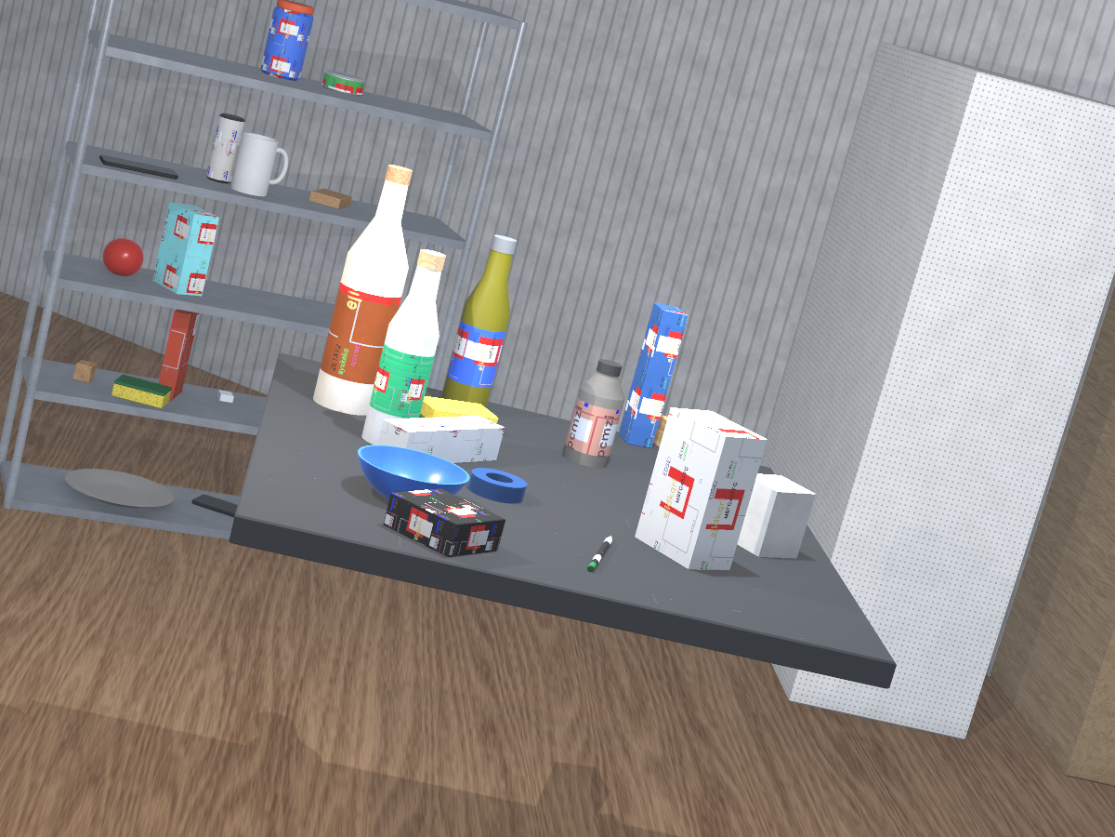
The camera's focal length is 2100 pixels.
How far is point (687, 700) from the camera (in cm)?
411.2
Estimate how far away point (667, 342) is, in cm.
275.4
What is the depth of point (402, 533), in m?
2.129
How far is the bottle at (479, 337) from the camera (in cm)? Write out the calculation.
True size ≈ 21.6 cm
Opposite edges: (464, 401), (505, 237)
Apparent size = √((505 - 464)² + (401 - 237)²) = 169 px
Distance from the camera = focal length × true size / apparent size = 2100 × 21.6 / 169 = 268.4 cm
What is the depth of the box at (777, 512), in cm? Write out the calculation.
True size ≈ 9.4 cm
Opposite edges: (765, 557), (787, 479)
Apparent size = √((787 - 765)² + (557 - 479)²) = 81 px
Distance from the camera = focal length × true size / apparent size = 2100 × 9.4 / 81 = 243.7 cm
